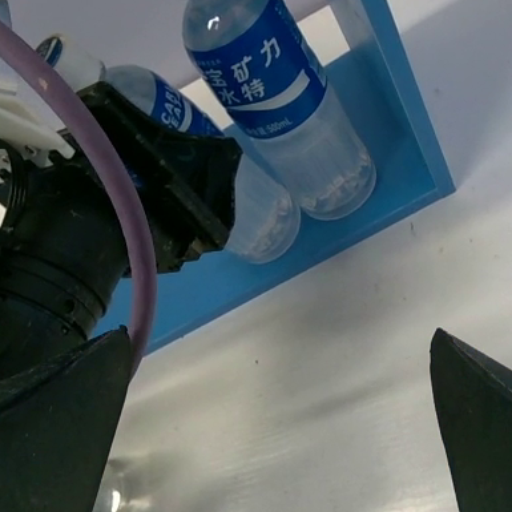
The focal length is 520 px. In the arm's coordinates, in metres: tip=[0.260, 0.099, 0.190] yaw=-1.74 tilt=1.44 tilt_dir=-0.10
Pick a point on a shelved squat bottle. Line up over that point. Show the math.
Shelved squat bottle: at (242, 40)
Spot straight below the gripper: (448, 467)
Error right in the picture ~ -0.036 m
Error up in the picture ~ 0.189 m
Picture right, in the arm's axes = (cos(yaw), sin(yaw)) = (cos(-1.74), sin(-1.74)) = (-0.168, -0.986)
Picture up, in the arm's axes = (-sin(yaw), cos(yaw)) = (0.986, -0.168)
Move = error right * picture right + error up * picture up = -0.036 * (-0.168, -0.986) + 0.189 * (0.986, -0.168) = (0.192, 0.004) m
Target = tip + move = (0.260, 0.099) + (0.192, 0.004) = (0.452, 0.103) m
Distance to move = sqrt(0.192**2 + 0.004**2) = 0.192 m
Lined up before moving (within 0.02 m)? 0.192 >= 0.02, so no
